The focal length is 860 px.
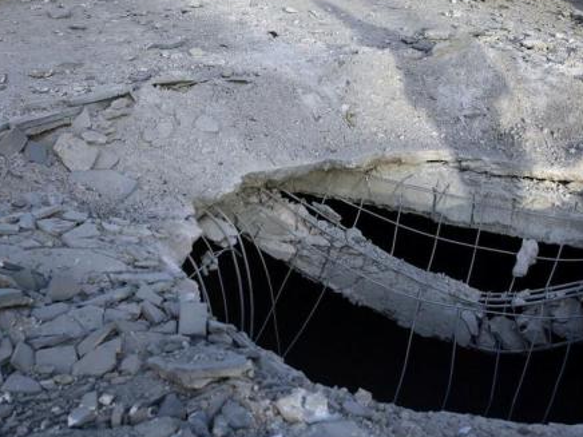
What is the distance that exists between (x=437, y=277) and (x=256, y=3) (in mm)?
3234

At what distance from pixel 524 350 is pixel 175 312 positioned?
2.78 metres

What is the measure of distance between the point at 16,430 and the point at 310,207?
10.9ft

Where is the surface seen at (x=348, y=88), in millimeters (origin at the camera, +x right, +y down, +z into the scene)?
(385, -887, 5896)

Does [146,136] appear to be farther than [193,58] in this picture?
No

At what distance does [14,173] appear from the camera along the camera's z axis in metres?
4.47

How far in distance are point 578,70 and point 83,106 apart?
3.45 m

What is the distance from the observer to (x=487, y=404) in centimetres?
589

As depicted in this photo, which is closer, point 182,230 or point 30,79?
point 182,230

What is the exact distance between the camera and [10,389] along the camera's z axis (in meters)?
2.98

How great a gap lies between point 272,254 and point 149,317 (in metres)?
2.24

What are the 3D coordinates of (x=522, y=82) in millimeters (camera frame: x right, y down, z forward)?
(1587, -942, 5985)

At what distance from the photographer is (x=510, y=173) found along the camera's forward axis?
5640 mm

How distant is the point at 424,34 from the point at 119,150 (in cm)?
316

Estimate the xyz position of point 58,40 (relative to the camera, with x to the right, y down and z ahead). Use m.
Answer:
(-1.80, -1.37, 6.59)

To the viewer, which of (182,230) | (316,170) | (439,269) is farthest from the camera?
(439,269)

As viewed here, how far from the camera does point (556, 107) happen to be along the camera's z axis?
5.84 metres

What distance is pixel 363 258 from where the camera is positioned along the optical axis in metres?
5.80

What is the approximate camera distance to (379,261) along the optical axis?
5.78 meters

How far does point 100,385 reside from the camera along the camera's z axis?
9.96ft

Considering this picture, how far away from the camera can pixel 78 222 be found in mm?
4110

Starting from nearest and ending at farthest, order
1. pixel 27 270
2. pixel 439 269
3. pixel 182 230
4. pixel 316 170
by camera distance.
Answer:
pixel 27 270
pixel 182 230
pixel 316 170
pixel 439 269

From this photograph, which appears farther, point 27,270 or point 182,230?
point 182,230
